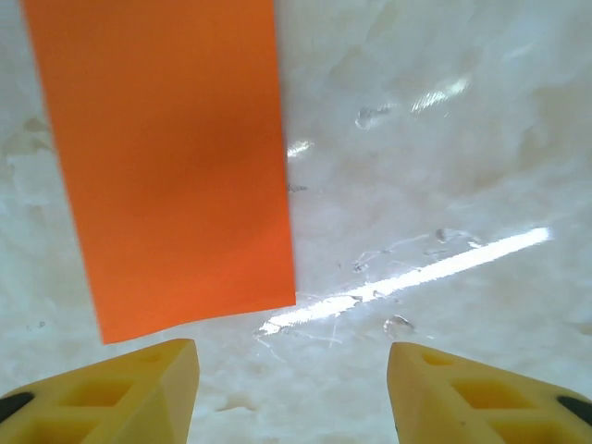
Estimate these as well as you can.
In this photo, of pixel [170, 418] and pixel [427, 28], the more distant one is pixel [427, 28].
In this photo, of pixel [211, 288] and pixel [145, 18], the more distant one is pixel [211, 288].
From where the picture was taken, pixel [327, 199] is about 18.6 centimetres away.
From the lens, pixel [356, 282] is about 19.5 centimetres away.
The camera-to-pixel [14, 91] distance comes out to 18.8 centimetres.
